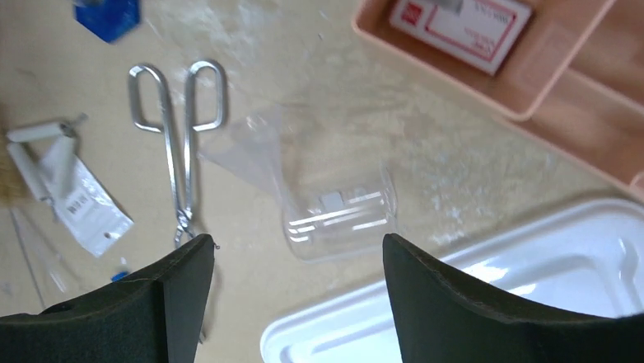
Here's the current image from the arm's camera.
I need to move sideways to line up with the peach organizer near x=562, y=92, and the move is 15.3 cm to the right.
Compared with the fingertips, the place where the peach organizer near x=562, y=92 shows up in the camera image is higher.
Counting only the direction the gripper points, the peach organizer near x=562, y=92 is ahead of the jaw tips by 9.6 cm.
